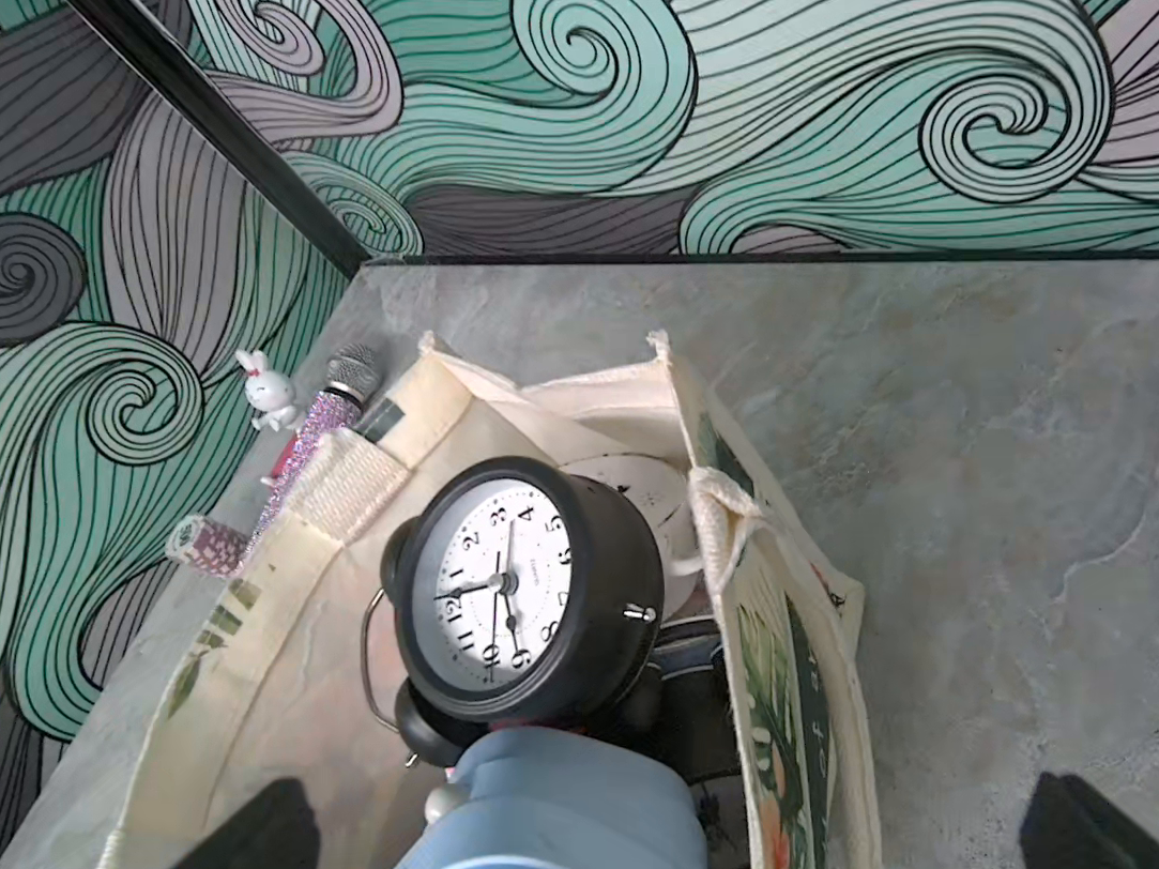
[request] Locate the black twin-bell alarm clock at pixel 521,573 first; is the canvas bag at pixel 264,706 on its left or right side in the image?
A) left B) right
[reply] A
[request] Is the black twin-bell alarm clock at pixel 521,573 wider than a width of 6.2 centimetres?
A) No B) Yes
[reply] B
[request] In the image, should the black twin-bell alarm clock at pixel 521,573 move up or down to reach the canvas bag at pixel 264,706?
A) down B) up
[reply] A
